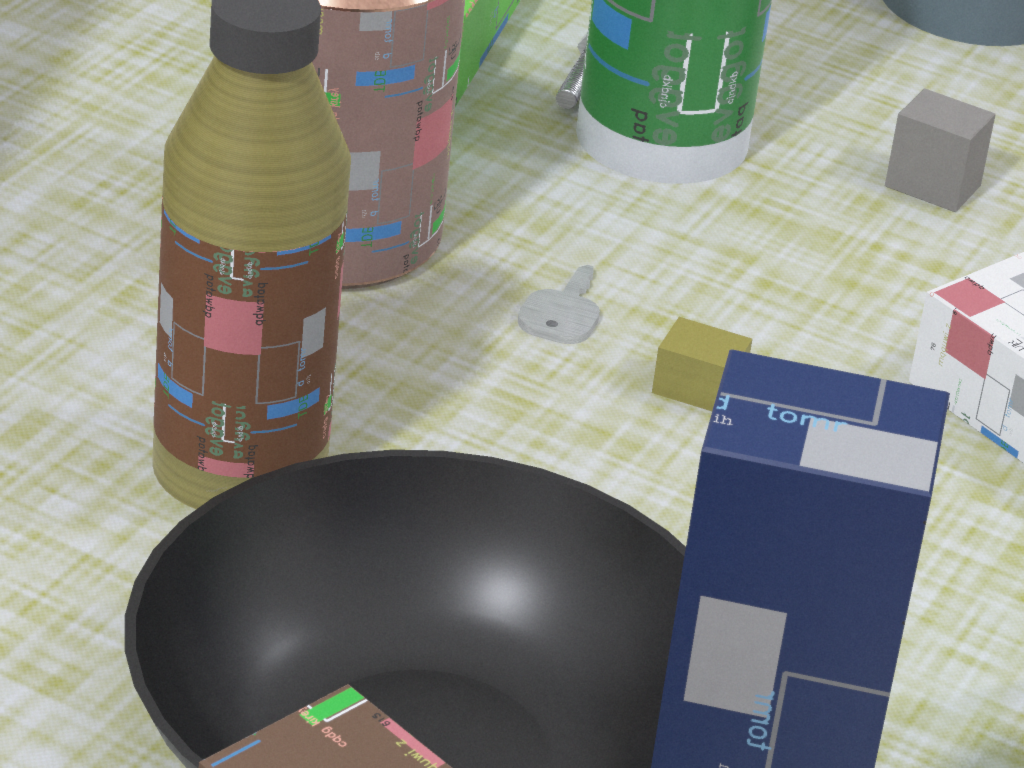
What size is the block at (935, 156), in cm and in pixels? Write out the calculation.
True size ≈ 3.6 cm
Edges: (921, 199), (956, 100)
Size in pixels = √((956 − 921)² + (199 − 100)²) = 105 px
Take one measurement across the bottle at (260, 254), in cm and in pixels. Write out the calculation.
True size ≈ 5.2 cm
Edges: (160, 250), (343, 258)
Size in pixels = √((343 − 160)² + (258 − 250)²) = 183 px
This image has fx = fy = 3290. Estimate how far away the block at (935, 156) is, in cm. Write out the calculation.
Depth = focal length × true size / size in pixels = 3290 × 3.6 / 105 = 112.8 cm
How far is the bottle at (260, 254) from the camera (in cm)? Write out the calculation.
Depth = focal length × true size / size in pixels = 3290 × 5.2 / 183 = 93.5 cm
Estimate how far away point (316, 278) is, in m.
0.93
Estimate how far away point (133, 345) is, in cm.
103.3
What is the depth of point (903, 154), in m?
1.14
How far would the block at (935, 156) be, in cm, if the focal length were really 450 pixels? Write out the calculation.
Depth = focal length × true size / size in pixels = 450 × 3.6 / 105 = 15.4 cm
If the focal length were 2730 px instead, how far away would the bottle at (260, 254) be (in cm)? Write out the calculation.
Depth = focal length × true size / size in pixels = 2730 × 5.2 / 183 = 77.6 cm
